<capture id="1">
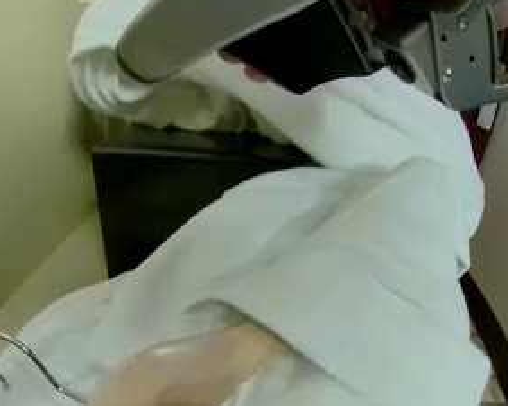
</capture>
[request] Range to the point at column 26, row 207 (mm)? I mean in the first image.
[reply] 313 millimeters
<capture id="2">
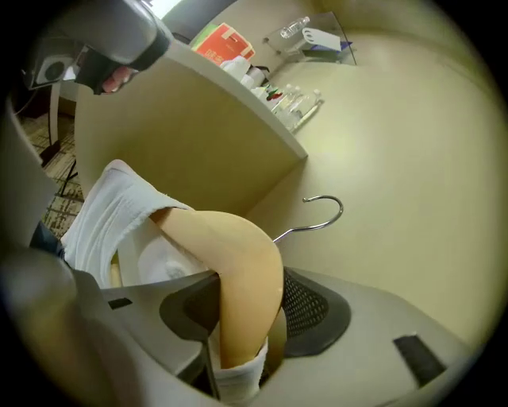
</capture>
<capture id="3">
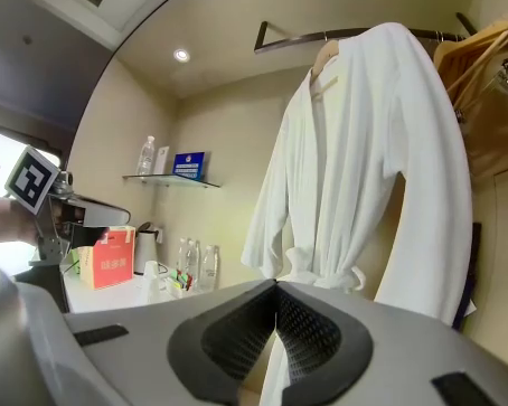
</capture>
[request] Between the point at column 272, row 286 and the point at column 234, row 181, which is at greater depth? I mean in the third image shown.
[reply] The point at column 234, row 181
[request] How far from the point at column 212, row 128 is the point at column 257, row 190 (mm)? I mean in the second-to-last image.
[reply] 249 millimeters
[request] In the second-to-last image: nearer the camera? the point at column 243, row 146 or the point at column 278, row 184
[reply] The point at column 243, row 146
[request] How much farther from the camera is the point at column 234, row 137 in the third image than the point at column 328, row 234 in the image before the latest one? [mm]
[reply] 537 millimeters
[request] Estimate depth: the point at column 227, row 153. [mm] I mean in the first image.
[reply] 283 millimeters
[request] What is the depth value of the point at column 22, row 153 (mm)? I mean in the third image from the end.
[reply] 299 millimeters
